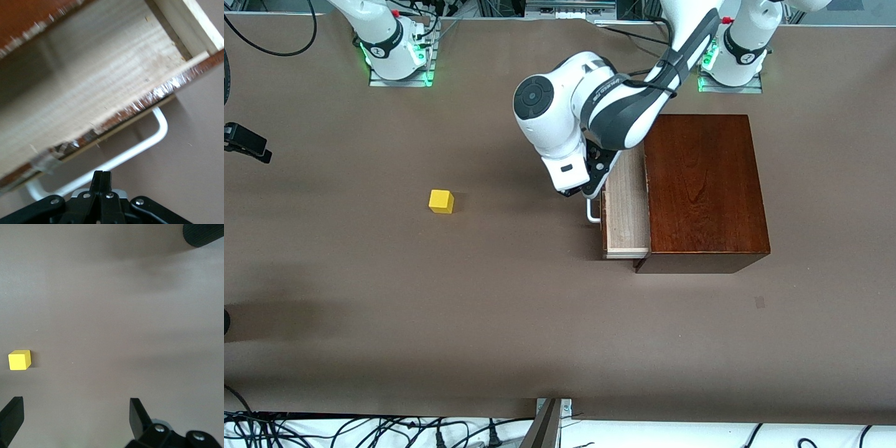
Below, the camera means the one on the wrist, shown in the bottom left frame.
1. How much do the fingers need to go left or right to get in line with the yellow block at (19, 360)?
Just about 19.2 centimeters to the left.
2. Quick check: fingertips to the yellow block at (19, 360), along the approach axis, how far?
36.2 centimeters more.
